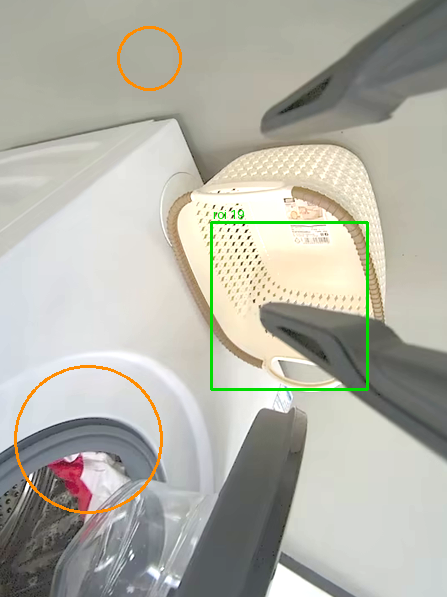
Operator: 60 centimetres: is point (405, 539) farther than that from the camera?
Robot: Yes
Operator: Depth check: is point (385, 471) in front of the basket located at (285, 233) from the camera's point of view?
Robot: No
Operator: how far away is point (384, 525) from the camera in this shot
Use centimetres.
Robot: 123.5
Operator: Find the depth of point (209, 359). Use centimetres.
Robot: 61.4
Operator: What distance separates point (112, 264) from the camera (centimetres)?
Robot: 44.8
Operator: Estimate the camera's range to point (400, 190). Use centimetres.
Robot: 48.7
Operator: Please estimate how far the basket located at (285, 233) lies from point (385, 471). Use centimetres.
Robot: 68.7
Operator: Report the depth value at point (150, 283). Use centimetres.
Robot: 50.1
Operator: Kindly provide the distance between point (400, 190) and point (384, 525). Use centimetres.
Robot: 109.6
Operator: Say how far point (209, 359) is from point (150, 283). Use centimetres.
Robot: 16.8
